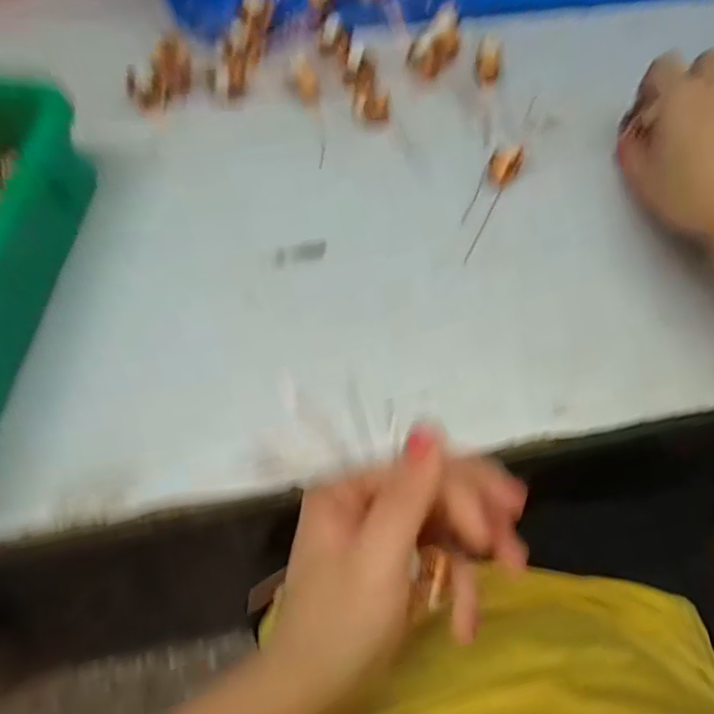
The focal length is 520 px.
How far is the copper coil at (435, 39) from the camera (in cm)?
36.9
